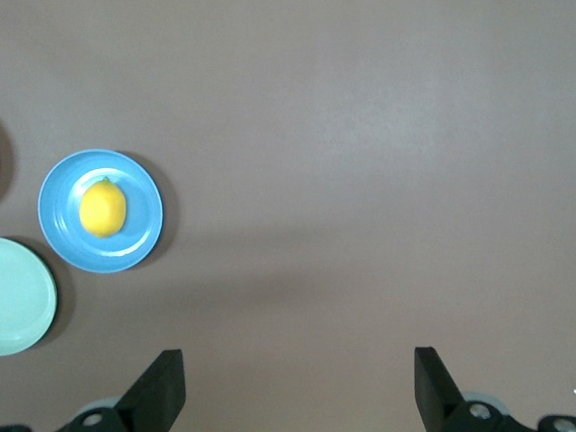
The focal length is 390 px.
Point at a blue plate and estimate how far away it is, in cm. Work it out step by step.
Location: (122, 250)
Endpoints: (38, 211), (162, 211)
Span in pixels = 162 - 38 = 124 px
Physical span ≈ 19.6 cm
Distance from the camera = focal length · physical span / span in pixels = 390 · 19.6 / 124 = 61.6 cm
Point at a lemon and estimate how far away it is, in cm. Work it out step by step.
Location: (102, 209)
Endpoints: (84, 228), (121, 191)
Span in pixels = √((121 - 84)² + (228 - 191)²) = 52 px
Physical span ≈ 7.4 cm
Distance from the camera = focal length · physical span / span in pixels = 390 · 7.4 / 52 = 55.5 cm
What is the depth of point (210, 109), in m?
0.627
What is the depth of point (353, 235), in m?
0.648
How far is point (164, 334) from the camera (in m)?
0.667
